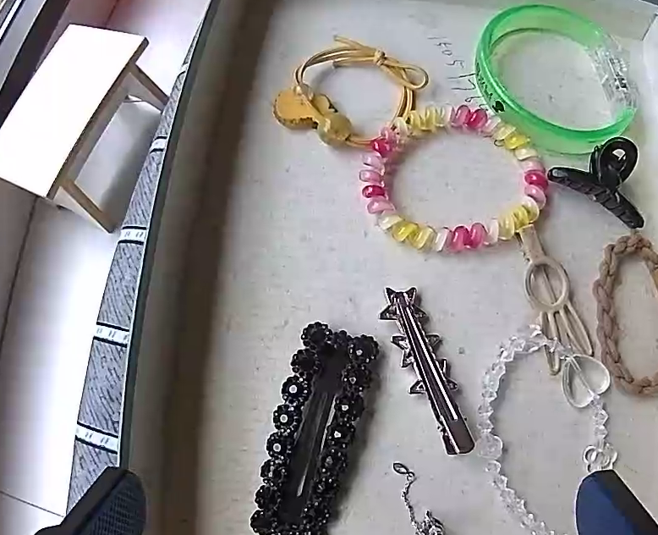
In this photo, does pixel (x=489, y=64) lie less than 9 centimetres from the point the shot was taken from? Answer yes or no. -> No.
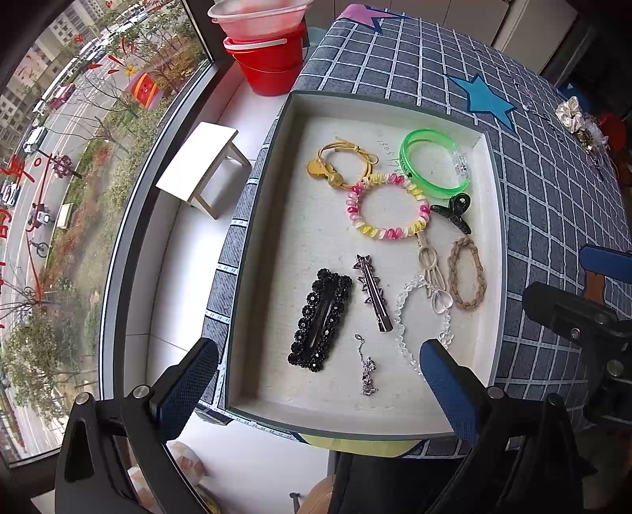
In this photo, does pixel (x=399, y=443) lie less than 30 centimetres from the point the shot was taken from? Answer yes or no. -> Yes.
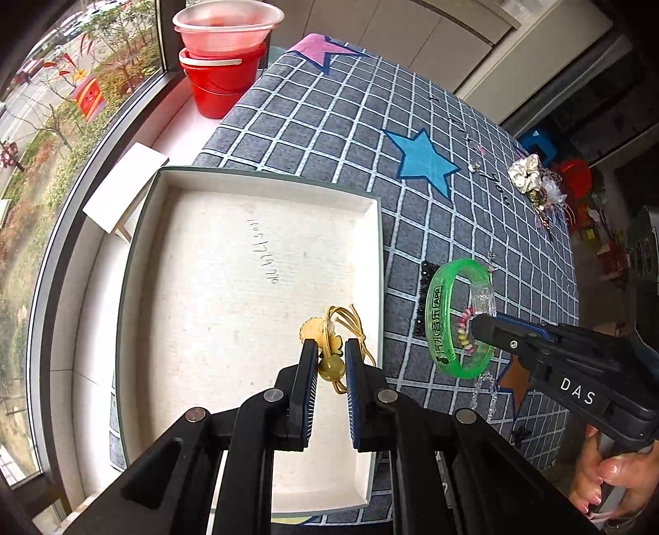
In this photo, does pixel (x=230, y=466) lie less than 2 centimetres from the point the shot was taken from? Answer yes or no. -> No.
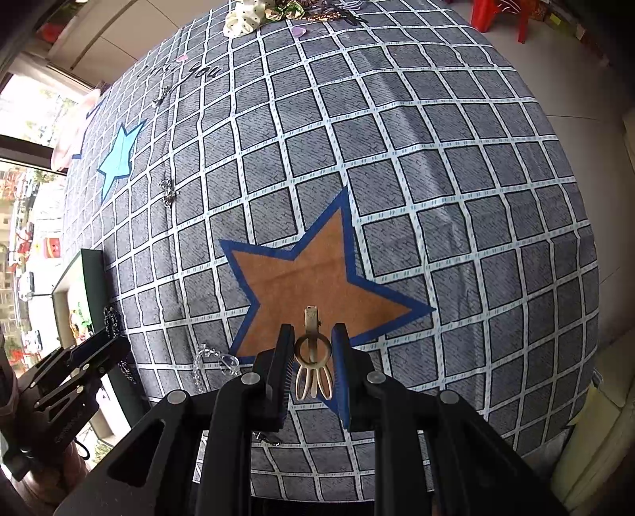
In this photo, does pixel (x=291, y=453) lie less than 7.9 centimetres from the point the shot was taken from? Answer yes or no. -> No.
